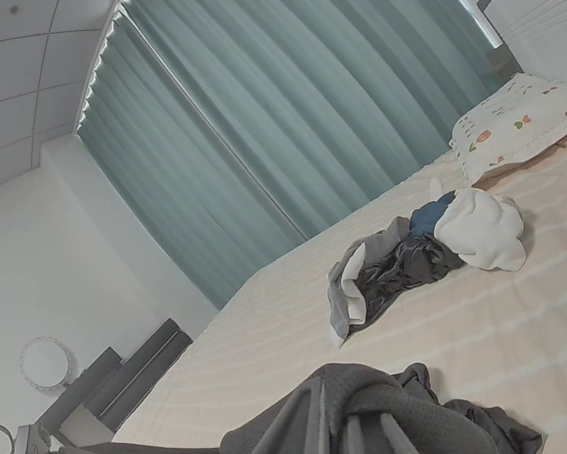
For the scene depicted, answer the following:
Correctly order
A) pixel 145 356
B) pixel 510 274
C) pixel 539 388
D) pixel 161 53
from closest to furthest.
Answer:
pixel 539 388 < pixel 510 274 < pixel 161 53 < pixel 145 356

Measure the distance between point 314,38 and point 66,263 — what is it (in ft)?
10.17

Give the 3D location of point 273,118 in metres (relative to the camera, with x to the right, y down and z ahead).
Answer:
(-0.078, -0.722, 1.851)

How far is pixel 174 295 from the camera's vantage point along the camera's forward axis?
9.837 feet

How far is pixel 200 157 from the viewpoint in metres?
2.29

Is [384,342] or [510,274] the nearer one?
[510,274]

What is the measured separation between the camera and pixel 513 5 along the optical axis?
1.770 feet

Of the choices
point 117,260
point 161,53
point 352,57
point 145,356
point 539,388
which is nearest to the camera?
point 539,388

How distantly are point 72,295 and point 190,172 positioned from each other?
5.909 ft

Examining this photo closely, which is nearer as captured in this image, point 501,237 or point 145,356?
point 501,237

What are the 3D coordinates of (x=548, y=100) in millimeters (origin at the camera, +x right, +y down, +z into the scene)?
(631, -320, 480)

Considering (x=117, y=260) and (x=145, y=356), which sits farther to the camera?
(x=117, y=260)

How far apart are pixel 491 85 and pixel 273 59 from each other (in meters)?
1.29

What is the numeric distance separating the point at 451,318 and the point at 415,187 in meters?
0.81

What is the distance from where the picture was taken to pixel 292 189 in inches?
80.67

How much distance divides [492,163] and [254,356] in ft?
2.79

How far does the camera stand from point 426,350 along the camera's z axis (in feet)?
1.21

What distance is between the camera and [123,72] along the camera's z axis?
2257 mm

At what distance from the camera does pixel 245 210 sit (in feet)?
7.68

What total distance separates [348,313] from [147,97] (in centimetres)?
250.5

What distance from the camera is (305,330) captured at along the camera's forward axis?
0.73 meters

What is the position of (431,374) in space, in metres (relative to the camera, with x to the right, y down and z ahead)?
(0.195, 0.200, 0.323)

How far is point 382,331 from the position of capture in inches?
19.27
